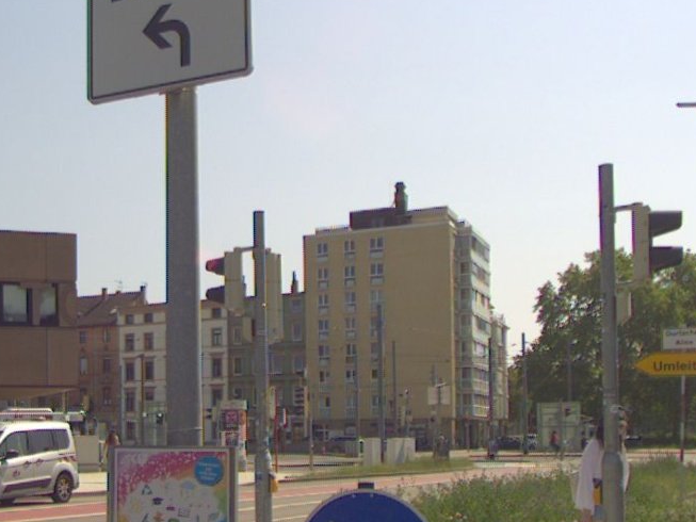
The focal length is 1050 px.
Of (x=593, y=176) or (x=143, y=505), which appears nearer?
(x=143, y=505)

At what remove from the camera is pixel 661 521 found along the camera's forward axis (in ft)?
44.7

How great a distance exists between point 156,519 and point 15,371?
27.3 m

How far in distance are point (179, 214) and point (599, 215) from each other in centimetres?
451

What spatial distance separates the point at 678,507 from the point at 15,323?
22474 millimetres

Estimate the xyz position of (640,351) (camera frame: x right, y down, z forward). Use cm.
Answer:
(418, 135, 1696)

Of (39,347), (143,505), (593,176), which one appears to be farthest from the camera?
(39,347)

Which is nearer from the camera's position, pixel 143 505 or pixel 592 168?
pixel 143 505

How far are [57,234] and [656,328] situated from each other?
2051 centimetres

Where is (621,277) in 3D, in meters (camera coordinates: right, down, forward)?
(2.05, 0.16, 8.92)

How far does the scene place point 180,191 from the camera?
5.55 m

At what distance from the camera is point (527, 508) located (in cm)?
1395

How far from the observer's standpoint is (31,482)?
21557mm

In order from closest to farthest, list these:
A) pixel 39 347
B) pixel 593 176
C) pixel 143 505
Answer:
1. pixel 143 505
2. pixel 593 176
3. pixel 39 347

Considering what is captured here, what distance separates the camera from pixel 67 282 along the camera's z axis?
32.4m

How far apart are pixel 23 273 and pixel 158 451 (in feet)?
91.1

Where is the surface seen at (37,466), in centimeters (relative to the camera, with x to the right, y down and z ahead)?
(-661, 416, 2161)

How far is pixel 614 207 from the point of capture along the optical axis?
30.1 ft

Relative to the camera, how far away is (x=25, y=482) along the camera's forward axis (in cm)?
2122

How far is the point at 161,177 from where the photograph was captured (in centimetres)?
557

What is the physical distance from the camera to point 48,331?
1247 inches

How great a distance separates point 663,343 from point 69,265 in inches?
798
